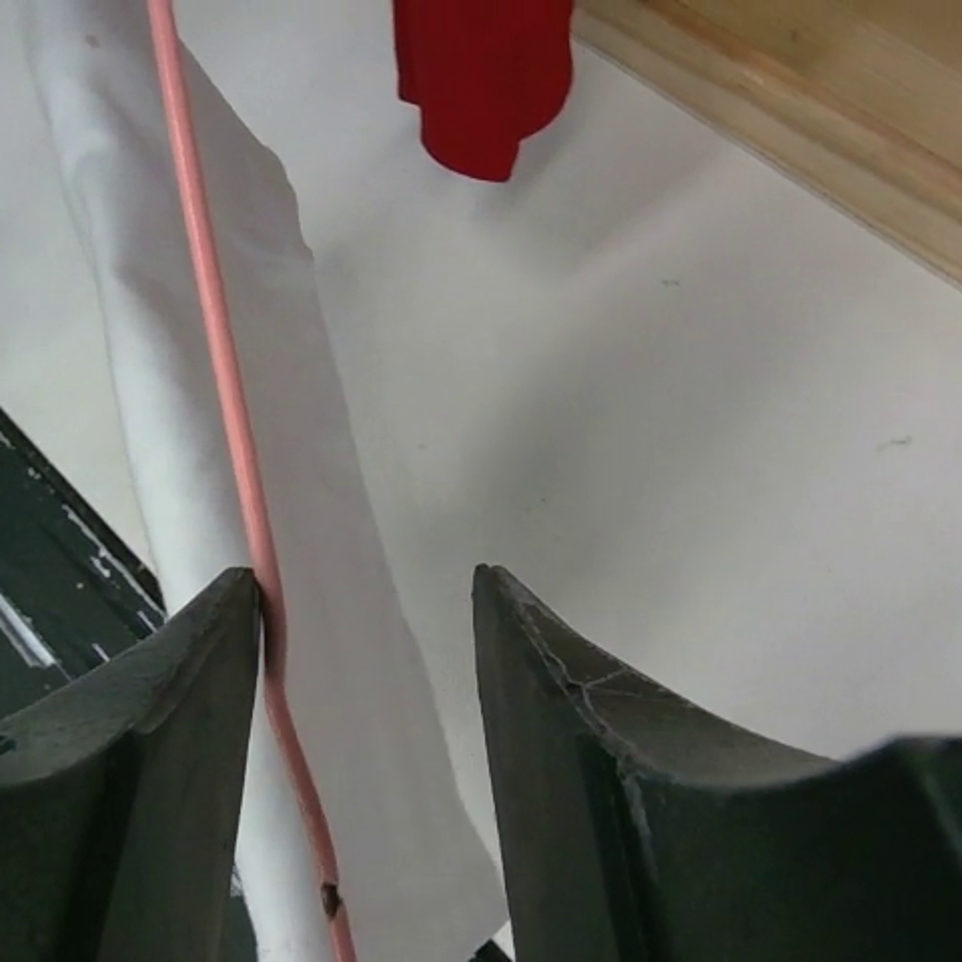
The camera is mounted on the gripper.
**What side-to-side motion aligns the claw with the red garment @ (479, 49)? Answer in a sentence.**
Seen from the wrist camera, the red garment @ (479, 49) is offset from the fingertips by 4.5 cm to the right.

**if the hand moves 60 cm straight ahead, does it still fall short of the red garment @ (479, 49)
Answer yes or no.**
No

